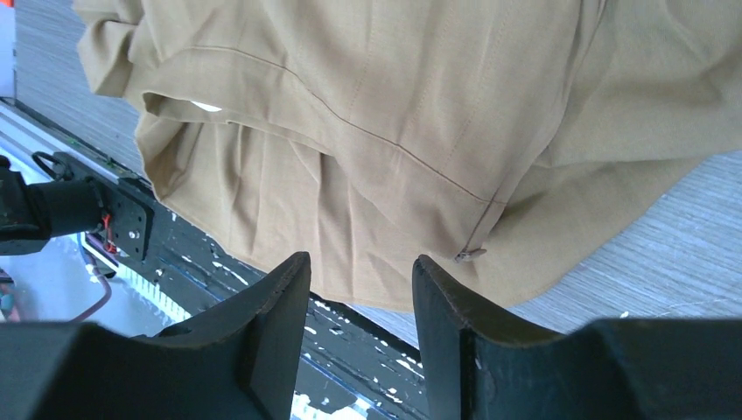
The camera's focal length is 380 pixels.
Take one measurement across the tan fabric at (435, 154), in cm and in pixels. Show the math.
Real size ≈ 38.6 cm
Edge pixels: (142, 154), (710, 154)
Size in the image = 710 − 142 = 568 px
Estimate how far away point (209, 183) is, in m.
0.366
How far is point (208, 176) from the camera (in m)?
0.365
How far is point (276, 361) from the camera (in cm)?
9.1
